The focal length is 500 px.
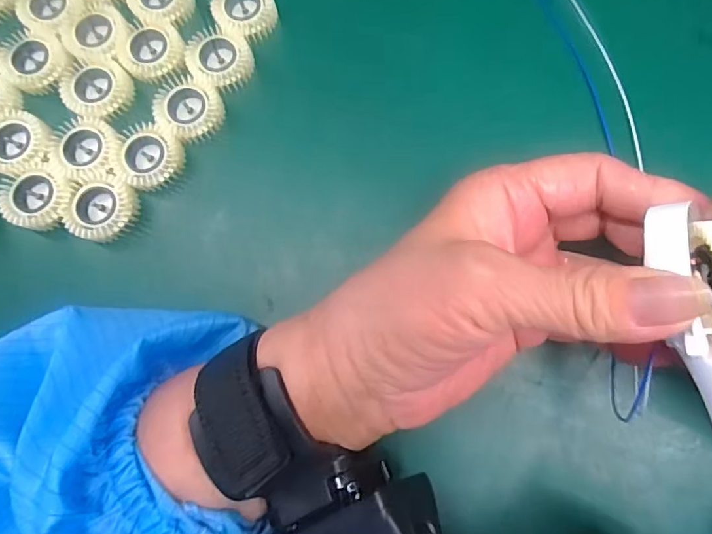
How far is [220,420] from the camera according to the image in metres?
0.16

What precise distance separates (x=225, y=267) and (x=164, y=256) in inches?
1.28

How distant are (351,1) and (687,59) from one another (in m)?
0.18

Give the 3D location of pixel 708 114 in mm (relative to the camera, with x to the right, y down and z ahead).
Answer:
(187, -80, 245)

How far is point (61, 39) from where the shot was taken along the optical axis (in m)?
0.26

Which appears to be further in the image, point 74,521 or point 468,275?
point 74,521

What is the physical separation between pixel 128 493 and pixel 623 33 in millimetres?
298

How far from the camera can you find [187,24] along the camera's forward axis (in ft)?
0.85

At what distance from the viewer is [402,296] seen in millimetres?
150

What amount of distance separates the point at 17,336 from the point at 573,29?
0.946 feet

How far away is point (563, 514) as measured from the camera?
21.8cm

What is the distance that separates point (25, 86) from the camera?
26.8 cm

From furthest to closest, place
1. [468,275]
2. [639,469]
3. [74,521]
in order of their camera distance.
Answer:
[639,469], [74,521], [468,275]

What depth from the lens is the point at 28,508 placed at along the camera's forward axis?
15.7cm

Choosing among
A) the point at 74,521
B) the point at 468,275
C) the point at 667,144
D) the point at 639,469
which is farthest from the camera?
the point at 667,144

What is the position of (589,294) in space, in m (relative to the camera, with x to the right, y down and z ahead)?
(0.064, 0.007, 0.133)

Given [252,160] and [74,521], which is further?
[252,160]

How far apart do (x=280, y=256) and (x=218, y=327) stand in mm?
50

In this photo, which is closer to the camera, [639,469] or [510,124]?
[639,469]

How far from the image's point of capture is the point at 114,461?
0.567 feet

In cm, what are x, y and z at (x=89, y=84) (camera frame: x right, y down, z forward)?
(-13.6, -9.4, 25.8)

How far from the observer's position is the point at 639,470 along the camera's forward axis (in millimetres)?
219

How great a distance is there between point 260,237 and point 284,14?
0.12 metres
